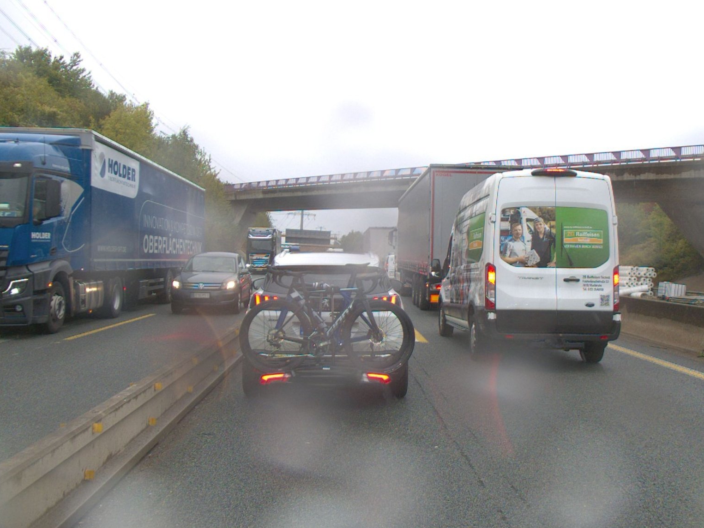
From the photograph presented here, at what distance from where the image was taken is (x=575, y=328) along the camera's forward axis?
34.1 ft

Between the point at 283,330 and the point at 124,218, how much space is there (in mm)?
12605

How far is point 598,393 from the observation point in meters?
9.90

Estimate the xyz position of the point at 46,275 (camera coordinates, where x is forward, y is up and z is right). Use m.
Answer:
(14.51, -0.21, -5.87)

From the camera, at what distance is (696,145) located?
50.8 m

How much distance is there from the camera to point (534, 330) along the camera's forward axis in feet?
33.9

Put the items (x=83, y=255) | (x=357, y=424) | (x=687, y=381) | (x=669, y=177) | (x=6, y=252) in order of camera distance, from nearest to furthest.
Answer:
(x=357, y=424), (x=687, y=381), (x=6, y=252), (x=83, y=255), (x=669, y=177)

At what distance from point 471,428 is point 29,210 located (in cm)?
1296

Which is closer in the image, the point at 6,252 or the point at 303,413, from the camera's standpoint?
the point at 303,413

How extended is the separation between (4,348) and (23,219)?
3.14 metres

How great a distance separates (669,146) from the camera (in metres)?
52.5

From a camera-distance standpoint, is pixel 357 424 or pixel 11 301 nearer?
pixel 357 424

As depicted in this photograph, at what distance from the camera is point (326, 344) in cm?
693

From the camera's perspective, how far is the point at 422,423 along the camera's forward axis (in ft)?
22.3

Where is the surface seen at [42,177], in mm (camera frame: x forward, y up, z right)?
(14518, 1580, -5964)

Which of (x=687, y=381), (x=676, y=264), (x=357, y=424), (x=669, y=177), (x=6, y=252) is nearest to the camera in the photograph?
(x=357, y=424)

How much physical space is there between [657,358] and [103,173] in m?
12.3

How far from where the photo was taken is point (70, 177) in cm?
1530

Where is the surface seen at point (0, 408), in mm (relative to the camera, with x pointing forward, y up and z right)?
(7423, -1352, -3439)

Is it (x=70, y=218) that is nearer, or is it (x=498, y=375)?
(x=498, y=375)

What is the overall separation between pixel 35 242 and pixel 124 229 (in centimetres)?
416

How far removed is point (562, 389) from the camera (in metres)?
9.05

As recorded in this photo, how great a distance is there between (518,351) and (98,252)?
33.9ft
